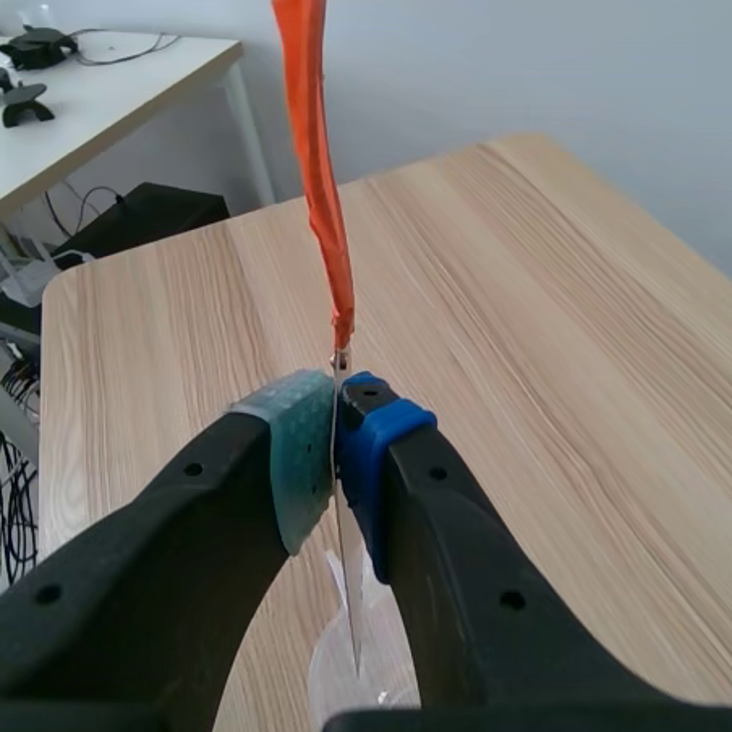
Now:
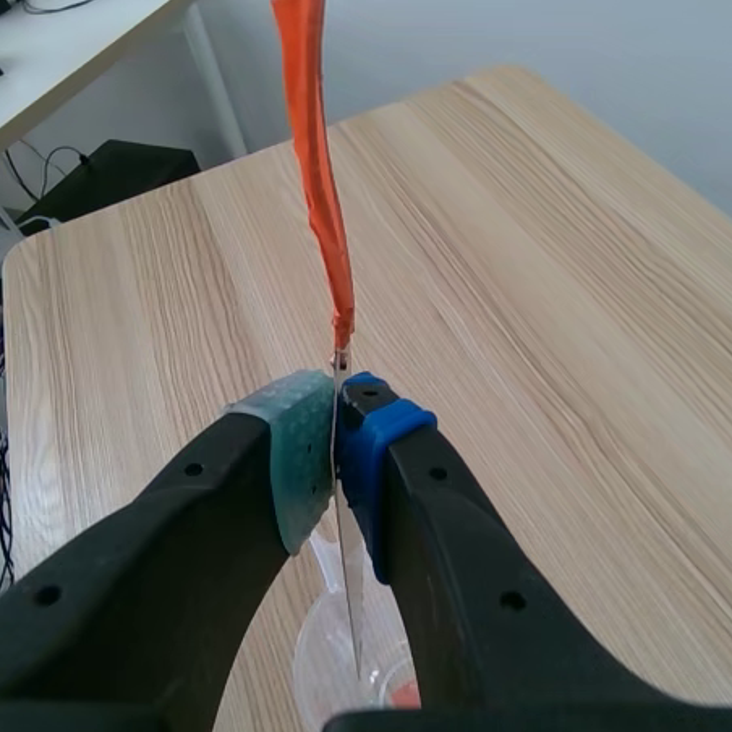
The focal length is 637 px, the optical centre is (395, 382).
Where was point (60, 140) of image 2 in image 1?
[98, 181]
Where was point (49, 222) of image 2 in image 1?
[82, 257]
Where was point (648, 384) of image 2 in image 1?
[654, 435]
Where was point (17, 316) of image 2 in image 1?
[54, 343]
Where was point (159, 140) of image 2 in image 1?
[192, 184]
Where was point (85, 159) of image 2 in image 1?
[120, 199]
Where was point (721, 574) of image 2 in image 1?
[720, 619]
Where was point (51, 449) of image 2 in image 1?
[79, 468]
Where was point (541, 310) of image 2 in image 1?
[553, 360]
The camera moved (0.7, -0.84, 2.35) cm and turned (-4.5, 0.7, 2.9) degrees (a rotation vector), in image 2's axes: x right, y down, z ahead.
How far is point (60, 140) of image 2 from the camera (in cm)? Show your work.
Same point in image 1: (98, 181)
Lens distortion: small
Without the rotation = (98, 181) rotated by (4.5, -0.7, -2.9) degrees = (69, 139)
Shift in x = 69 − 60 = 9 px, too small to triangulate
Depth ≈ 149.5 cm
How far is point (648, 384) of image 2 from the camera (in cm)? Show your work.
Same point in image 1: (654, 435)
Lens distortion: small
Without the rotation = (654, 435) rotated by (4.5, -0.7, -2.9) degrees = (645, 372)
Shift in y = 372 − 384 = -12 px
Pixels from centre = 372 − 382 = -10 px
Depth = (focal length × move down − pixels from centre × move ahead) / shift = (637 × (-0.84) − (-10) × 2.35) / (-12) = (-535.08 − (-23.5)) / (-12) = -511.58 / (-12) = 42.6 cm
